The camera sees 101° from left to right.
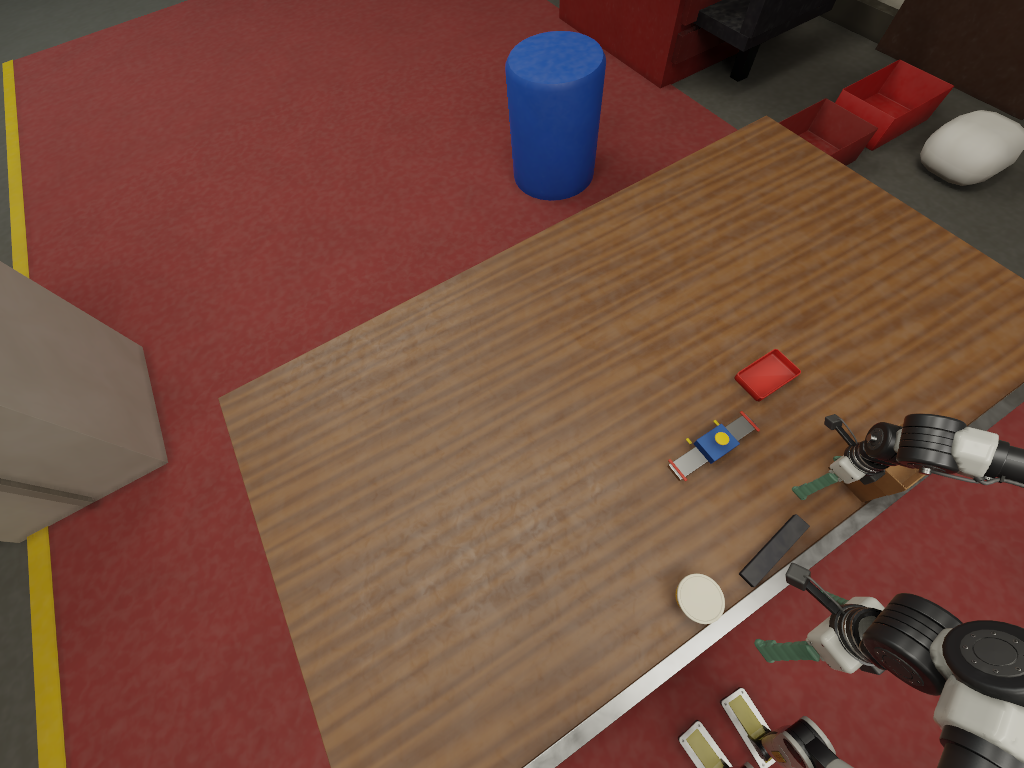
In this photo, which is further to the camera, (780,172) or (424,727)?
(780,172)

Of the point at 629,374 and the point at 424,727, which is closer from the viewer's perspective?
the point at 424,727

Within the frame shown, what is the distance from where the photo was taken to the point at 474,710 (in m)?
0.965

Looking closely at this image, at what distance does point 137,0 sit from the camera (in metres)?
4.736

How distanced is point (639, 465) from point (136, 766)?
2.269 m

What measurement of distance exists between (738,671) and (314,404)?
186.2 cm

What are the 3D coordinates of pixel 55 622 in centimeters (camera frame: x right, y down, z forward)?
(-205.5, 107.4, 190.3)

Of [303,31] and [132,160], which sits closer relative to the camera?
[132,160]

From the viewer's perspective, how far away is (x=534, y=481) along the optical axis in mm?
1185

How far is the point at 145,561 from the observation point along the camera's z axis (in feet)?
6.547

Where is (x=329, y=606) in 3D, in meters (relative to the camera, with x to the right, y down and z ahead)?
(-0.468, 0.570, 1.083)

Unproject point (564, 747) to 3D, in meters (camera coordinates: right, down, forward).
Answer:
(0.114, 0.788, 0.916)

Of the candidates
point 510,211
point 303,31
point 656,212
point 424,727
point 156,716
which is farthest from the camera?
point 303,31

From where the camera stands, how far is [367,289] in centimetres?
262.6

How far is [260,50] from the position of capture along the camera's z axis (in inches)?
158.35

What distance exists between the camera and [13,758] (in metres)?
1.701

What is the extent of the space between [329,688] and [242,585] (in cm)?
121.9

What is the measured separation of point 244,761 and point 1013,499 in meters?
3.357

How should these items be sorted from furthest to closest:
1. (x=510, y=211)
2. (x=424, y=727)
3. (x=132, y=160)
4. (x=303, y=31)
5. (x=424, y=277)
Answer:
(x=303, y=31), (x=132, y=160), (x=510, y=211), (x=424, y=277), (x=424, y=727)

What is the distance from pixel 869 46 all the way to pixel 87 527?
6.118 metres

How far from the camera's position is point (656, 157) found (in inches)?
116.42

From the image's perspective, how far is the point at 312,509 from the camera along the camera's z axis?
3.926 ft

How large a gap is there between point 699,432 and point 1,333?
2.657 m
